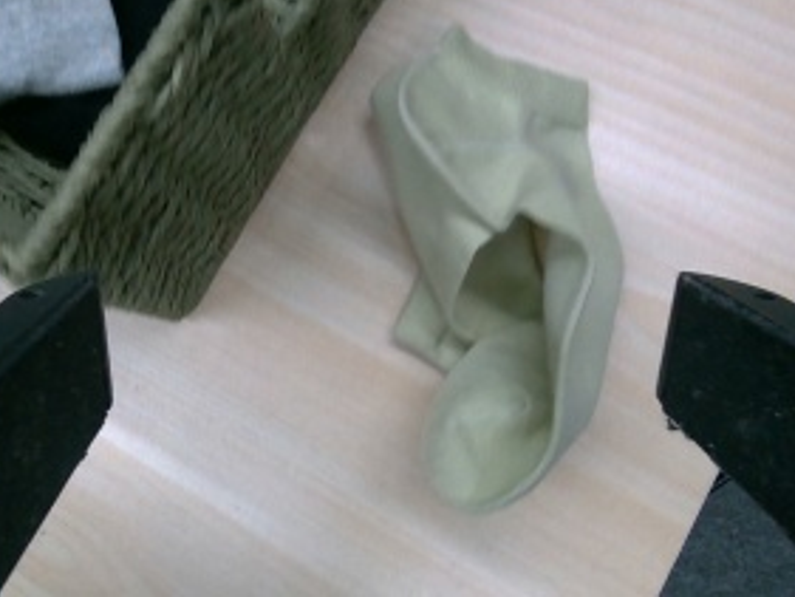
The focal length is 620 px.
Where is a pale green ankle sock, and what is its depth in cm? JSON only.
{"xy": [507, 315], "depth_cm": 22.8}
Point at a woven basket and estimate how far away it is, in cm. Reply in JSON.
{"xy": [137, 216], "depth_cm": 15.9}
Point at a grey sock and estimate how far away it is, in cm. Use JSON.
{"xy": [15, 29], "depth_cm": 23.3}
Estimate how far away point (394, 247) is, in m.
0.24
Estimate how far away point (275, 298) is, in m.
0.24
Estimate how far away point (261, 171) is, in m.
0.23
